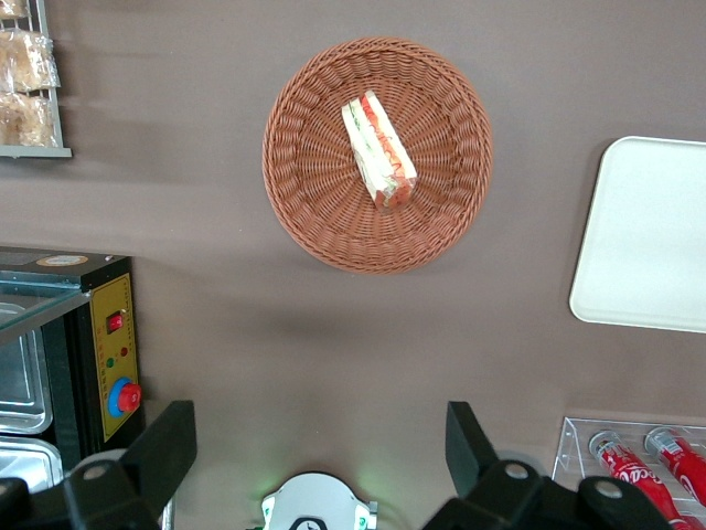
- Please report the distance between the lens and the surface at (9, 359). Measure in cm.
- roughly 57.9 cm
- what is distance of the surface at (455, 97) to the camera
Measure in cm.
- roughly 53.4 cm
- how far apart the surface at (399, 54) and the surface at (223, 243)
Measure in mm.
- roughly 357 mm
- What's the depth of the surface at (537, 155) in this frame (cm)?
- roughly 58.6 cm
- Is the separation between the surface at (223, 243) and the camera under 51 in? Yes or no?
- yes
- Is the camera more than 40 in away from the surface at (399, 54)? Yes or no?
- no
